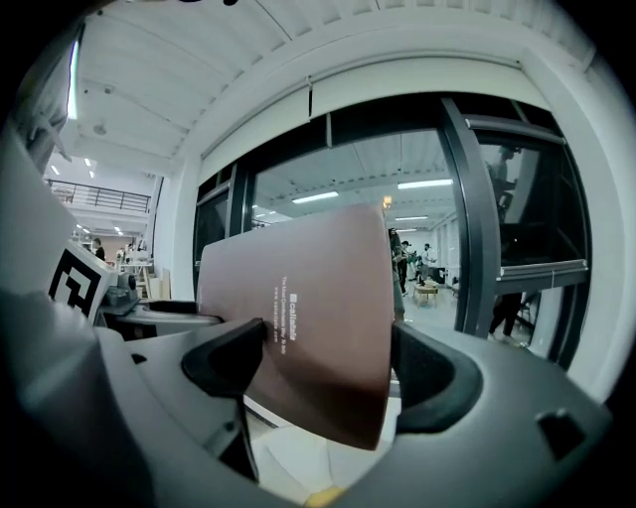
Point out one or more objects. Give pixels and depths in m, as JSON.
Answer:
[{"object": "cover", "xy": [319, 309], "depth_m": 0.098}]

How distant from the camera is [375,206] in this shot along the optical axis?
0.098m

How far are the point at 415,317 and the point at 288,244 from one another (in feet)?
10.769

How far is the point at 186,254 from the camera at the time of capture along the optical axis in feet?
4.730

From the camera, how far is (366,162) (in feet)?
7.947

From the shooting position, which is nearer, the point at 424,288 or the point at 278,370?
the point at 278,370

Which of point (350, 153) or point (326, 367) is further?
point (350, 153)

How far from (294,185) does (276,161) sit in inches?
85.90

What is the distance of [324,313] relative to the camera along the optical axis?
9.6 cm

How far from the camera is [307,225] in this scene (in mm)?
114

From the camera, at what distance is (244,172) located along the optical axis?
122.3 cm

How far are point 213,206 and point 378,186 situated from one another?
3050mm

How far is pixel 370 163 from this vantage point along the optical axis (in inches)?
95.98

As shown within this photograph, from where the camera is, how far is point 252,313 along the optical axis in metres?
0.119

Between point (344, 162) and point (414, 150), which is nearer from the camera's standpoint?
point (414, 150)

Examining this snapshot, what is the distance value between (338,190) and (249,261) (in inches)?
139.96

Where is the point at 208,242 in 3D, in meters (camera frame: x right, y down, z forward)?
(-1.357, -0.094, 1.509)

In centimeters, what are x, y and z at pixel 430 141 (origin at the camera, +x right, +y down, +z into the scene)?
(159.6, -163.0, 164.7)
